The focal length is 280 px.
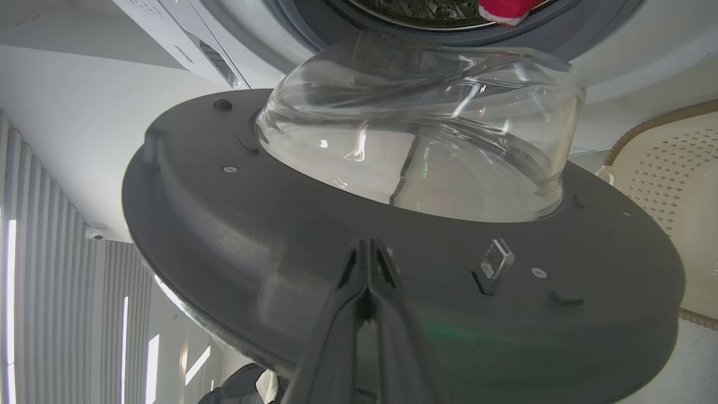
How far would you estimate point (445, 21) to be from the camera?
372 mm

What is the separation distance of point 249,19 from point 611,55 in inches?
15.23

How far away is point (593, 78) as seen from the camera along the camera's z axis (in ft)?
1.030

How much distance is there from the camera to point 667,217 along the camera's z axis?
35.5cm

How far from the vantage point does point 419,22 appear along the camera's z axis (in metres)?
0.374

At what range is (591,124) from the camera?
40.8 cm

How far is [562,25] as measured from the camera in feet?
0.933

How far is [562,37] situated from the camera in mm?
284

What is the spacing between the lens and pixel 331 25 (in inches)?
12.54

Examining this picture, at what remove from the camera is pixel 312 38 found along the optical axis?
0.311 m

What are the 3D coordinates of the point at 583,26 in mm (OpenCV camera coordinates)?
(224, -201, 260)

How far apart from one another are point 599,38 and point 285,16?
31.3 cm

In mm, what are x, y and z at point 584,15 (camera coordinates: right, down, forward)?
(225, -211, 258)

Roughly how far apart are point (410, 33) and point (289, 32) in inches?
6.80

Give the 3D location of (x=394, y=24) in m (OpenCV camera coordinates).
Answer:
(0.049, -0.277, 0.369)
